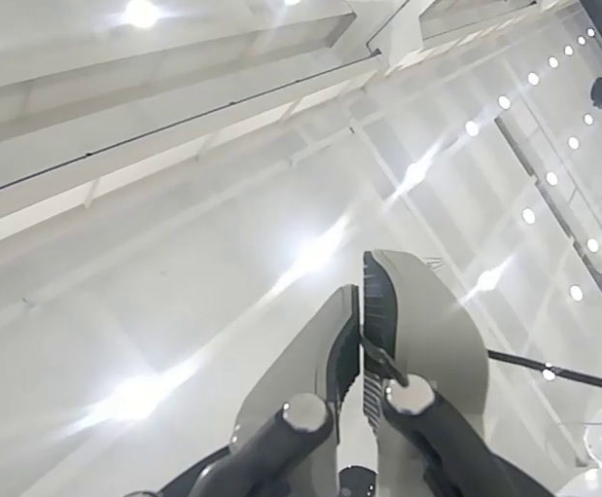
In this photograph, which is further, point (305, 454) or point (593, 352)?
point (593, 352)

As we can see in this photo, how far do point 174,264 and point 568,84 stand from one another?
21.111 ft

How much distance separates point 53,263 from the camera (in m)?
3.410

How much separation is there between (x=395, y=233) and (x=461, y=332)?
187.98 inches

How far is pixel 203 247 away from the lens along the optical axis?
3.884 meters

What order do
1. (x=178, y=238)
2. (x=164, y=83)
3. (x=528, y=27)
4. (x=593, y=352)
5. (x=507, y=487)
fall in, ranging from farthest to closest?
(x=528, y=27)
(x=593, y=352)
(x=164, y=83)
(x=178, y=238)
(x=507, y=487)

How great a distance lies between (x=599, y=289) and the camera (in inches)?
234.53

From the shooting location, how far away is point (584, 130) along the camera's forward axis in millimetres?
6591

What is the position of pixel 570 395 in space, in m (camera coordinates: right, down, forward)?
(3.128, 1.673, 4.964)

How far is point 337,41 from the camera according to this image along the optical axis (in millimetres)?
5425

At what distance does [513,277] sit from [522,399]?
1451mm

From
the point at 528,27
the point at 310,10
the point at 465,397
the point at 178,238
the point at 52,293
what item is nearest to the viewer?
the point at 465,397

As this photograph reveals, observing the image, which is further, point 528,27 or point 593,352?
point 528,27

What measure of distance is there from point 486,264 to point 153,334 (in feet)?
12.361

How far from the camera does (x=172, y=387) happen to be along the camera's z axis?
3418 millimetres

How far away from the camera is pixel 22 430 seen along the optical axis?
2980 mm

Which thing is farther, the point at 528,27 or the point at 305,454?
the point at 528,27

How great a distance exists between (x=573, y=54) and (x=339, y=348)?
8.652m

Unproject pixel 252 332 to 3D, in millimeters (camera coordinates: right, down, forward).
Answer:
(-356, 679, 3819)

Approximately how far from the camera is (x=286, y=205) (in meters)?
4.348

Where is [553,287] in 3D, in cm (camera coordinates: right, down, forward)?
(326.5, 48.1, 564.5)

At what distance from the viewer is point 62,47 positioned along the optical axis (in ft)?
12.254

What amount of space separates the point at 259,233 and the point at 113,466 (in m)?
2.109
